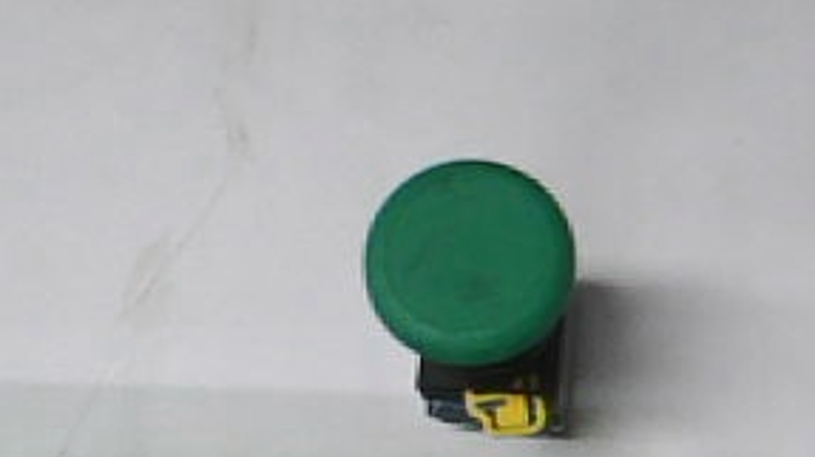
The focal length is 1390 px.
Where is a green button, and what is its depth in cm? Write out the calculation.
Pixel: (472, 256)
Endpoints: (364, 263), (572, 263)
Apparent size = 572 - 364 = 208 px
Real size: about 3.7 cm
Depth = focal length * real size / apparent size = 1390 * 3.7 / 208 = 24.7 cm
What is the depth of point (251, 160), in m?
0.343
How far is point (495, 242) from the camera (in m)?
0.250
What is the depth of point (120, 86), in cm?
35.1
